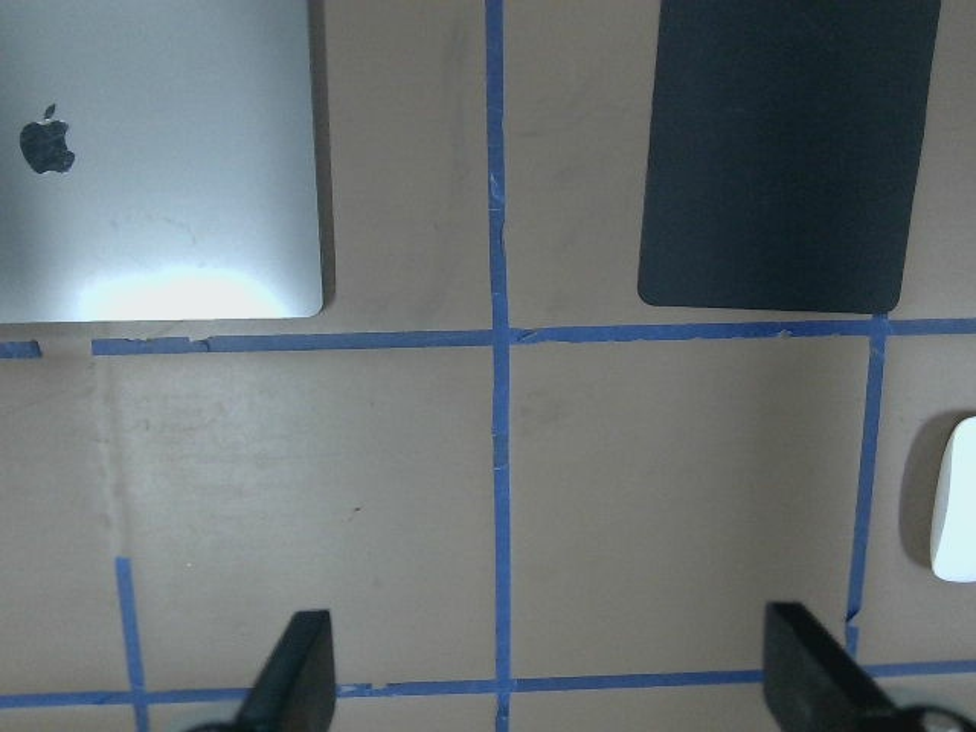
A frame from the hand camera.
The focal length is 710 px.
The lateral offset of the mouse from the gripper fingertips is 29.2 centimeters right.
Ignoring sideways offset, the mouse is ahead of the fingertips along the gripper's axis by 29.9 centimeters.
